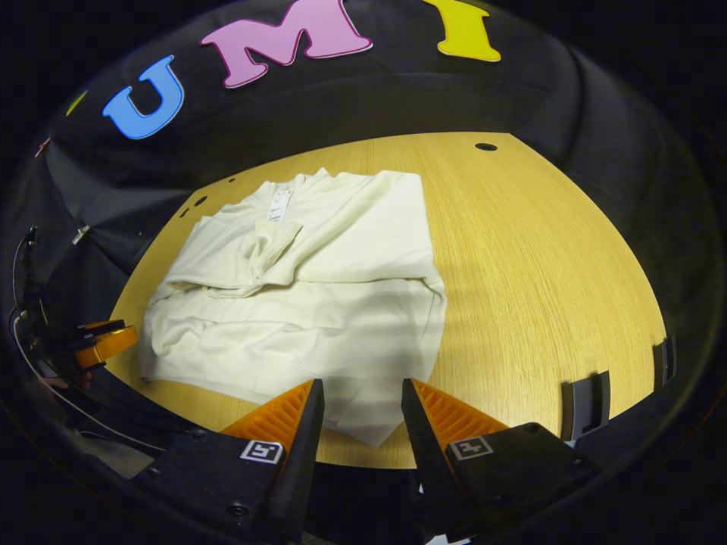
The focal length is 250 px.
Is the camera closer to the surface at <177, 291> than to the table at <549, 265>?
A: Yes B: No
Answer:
B
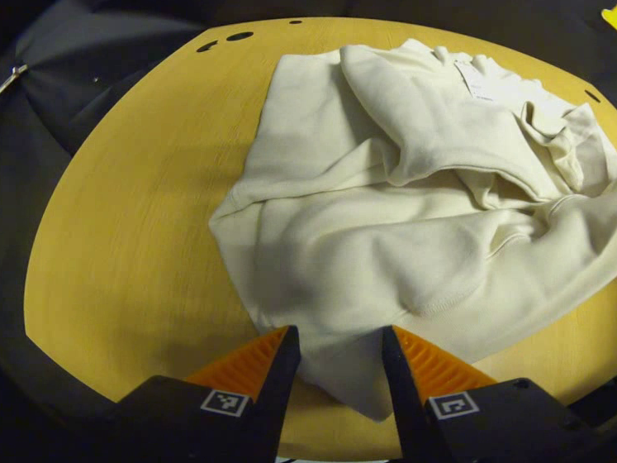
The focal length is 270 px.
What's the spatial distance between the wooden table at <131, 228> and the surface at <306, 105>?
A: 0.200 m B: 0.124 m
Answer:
A
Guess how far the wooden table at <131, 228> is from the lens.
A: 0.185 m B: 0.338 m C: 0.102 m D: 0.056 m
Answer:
A
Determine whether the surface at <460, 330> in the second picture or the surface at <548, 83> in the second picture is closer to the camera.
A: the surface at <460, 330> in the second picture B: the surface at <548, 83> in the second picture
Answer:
A
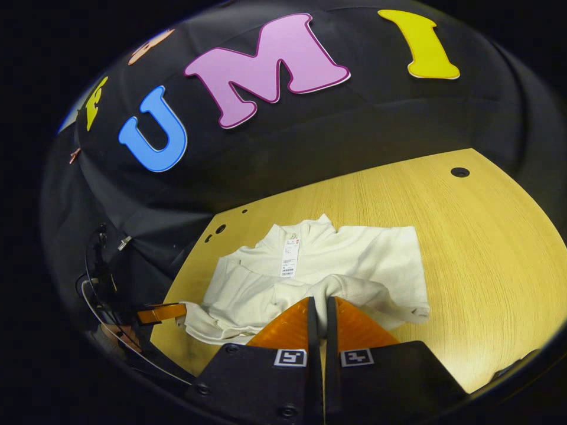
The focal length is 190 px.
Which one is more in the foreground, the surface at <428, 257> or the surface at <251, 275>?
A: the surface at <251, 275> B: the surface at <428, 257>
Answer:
B
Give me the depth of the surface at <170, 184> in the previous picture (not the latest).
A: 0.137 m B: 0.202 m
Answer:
B
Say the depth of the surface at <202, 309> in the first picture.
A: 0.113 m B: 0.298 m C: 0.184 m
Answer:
B
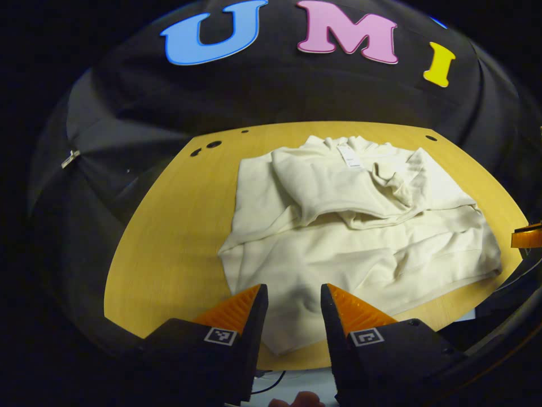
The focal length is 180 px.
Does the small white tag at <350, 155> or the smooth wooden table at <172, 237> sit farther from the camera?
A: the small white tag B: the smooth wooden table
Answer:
A
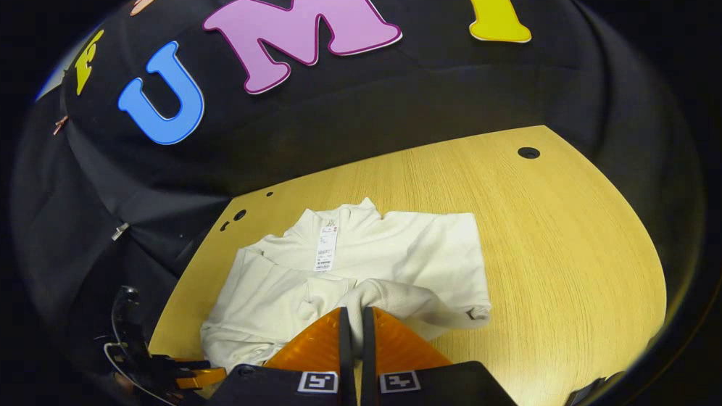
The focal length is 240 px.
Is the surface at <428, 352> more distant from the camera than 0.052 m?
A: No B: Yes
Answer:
B
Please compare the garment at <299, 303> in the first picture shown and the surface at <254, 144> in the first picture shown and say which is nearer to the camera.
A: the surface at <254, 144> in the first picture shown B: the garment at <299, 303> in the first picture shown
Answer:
B
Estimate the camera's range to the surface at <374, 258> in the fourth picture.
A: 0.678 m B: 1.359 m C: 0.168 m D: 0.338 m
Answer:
C
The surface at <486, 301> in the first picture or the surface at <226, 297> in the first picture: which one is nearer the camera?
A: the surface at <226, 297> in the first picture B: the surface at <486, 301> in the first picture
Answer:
B
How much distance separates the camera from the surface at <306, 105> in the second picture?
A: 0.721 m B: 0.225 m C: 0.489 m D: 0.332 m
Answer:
B
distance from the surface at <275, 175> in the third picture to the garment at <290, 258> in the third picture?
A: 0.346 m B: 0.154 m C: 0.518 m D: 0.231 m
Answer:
A
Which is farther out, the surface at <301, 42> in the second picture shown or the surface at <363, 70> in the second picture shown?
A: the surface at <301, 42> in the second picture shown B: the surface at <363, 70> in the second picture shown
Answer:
A
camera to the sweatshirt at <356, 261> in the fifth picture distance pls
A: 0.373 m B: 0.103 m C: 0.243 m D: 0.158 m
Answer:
A
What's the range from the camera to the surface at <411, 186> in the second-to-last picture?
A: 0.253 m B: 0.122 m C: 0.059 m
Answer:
A
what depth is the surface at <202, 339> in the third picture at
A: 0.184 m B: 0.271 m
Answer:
B
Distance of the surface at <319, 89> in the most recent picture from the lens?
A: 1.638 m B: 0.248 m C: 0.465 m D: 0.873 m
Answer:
C
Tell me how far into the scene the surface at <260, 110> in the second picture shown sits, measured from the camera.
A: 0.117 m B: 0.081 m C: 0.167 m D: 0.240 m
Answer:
D
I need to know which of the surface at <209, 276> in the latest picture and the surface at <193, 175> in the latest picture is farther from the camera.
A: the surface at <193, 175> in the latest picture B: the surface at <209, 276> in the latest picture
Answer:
A
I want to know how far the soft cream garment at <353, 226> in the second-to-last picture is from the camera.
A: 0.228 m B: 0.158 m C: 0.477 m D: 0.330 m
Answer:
A
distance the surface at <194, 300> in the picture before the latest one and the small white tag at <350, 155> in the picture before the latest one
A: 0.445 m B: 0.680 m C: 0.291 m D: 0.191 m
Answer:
A
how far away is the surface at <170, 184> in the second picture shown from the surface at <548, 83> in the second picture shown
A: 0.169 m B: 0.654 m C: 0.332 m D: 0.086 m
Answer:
B
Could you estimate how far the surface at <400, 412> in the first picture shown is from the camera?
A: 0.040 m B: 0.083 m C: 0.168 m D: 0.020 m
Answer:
C
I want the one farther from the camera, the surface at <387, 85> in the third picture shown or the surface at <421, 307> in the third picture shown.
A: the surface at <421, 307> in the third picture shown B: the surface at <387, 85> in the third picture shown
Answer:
B
